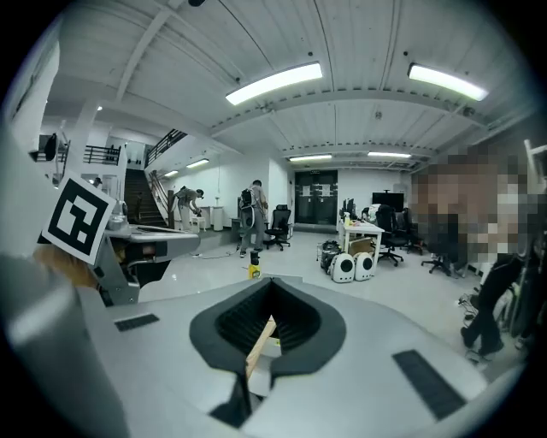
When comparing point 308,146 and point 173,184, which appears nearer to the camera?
point 308,146

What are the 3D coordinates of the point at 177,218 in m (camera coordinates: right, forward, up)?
(-3.305, 3.820, -0.064)

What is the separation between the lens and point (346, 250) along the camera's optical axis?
1783 mm

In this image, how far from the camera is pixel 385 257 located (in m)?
2.223

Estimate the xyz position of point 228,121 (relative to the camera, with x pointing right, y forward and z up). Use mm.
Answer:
(-912, 2181, 1911)

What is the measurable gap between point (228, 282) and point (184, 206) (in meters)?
2.256

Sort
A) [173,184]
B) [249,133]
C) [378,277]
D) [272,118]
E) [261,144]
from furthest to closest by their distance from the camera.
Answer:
[173,184] > [261,144] > [249,133] > [272,118] > [378,277]

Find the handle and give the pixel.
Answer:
(260,347)

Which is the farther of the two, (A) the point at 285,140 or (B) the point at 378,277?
(A) the point at 285,140

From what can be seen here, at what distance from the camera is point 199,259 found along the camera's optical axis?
7.356 ft

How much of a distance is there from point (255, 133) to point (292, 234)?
3.273 meters

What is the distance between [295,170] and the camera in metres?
4.871

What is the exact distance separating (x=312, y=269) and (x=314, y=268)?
0.175ft

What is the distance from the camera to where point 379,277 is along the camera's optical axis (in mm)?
1556

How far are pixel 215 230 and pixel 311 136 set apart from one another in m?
3.614

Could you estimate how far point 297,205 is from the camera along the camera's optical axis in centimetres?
501.4

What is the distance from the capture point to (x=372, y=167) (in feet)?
11.804

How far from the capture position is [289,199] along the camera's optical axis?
4.685m
